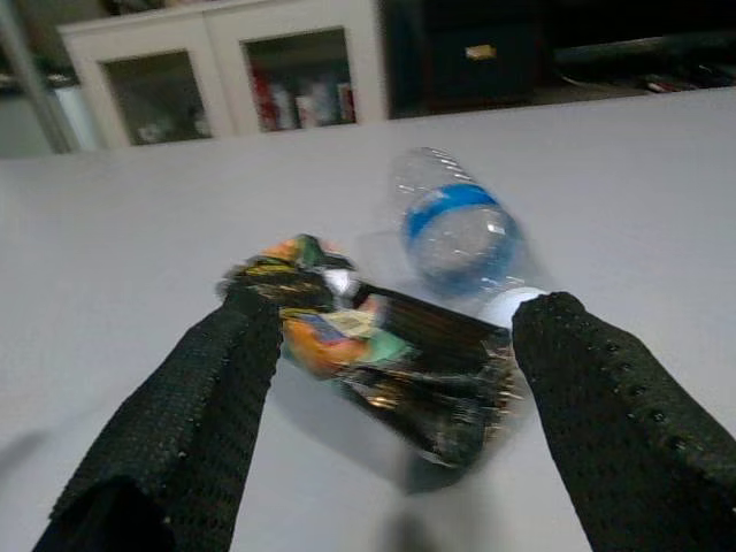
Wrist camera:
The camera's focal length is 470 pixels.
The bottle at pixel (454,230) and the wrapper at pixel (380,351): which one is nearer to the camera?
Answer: The wrapper
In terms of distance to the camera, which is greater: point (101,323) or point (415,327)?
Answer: Point (101,323)
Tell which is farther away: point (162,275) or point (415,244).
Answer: Point (162,275)
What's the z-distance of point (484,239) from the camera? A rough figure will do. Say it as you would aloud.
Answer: Twenty-two centimetres
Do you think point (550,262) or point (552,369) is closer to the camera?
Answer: Point (552,369)
